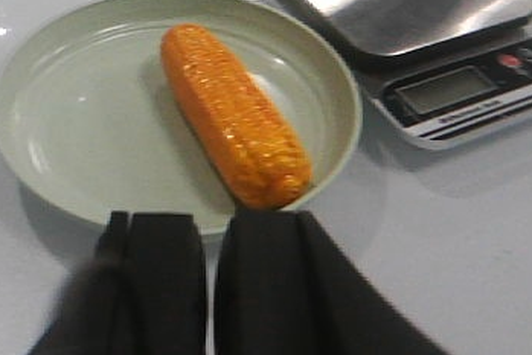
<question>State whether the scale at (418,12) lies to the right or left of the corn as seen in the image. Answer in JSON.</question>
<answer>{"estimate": "right"}</answer>
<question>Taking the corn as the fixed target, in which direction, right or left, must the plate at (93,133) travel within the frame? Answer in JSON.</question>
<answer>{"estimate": "right"}</answer>
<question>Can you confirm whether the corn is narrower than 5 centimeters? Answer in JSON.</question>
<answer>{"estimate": true}</answer>
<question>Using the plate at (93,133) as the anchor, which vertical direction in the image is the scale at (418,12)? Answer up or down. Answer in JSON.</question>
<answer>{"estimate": "up"}</answer>
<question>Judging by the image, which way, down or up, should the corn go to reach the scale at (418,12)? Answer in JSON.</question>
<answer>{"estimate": "up"}</answer>
